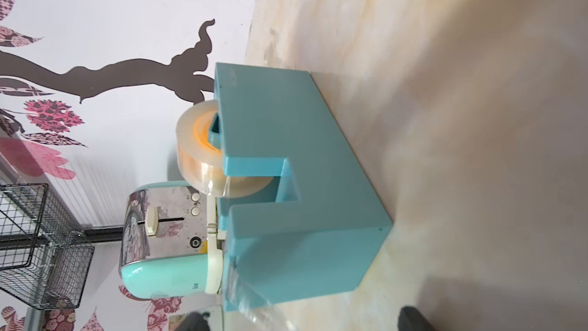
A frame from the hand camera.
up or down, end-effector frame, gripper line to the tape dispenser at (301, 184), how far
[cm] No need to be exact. up 3 centimetres
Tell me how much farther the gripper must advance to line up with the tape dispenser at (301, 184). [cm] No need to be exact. 4 centimetres
